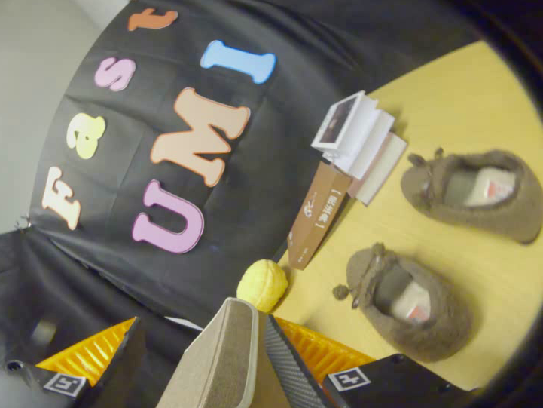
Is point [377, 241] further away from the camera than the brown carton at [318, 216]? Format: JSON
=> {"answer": false}
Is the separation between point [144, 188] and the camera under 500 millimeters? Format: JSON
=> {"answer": false}
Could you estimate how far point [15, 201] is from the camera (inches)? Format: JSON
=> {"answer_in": 35.9}
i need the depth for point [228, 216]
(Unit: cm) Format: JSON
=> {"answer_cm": 101.0}
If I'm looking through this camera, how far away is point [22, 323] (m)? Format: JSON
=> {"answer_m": 0.413}
